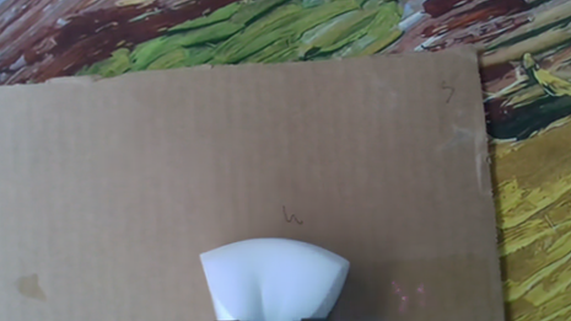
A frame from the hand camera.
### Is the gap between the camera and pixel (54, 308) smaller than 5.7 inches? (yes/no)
No.

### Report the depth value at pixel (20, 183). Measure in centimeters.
28.7 centimeters.

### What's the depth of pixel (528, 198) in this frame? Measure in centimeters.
29.2 centimeters.

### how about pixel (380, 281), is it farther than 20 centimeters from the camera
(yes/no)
Yes.

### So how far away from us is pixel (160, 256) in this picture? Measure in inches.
11.2 inches.

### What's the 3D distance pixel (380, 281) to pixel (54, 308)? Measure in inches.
6.6 inches.

